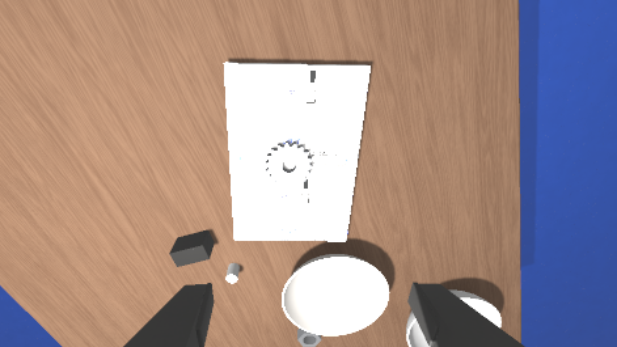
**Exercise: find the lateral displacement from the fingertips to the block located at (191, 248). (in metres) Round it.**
0.11m left.

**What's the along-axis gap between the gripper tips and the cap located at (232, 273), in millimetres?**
Approx. 256mm.

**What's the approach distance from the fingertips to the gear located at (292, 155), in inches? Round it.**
Approx. 10in.

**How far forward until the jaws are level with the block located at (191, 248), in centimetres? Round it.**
Approx. 24cm.

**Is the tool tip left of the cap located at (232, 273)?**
No.

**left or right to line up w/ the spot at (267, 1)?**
Left.

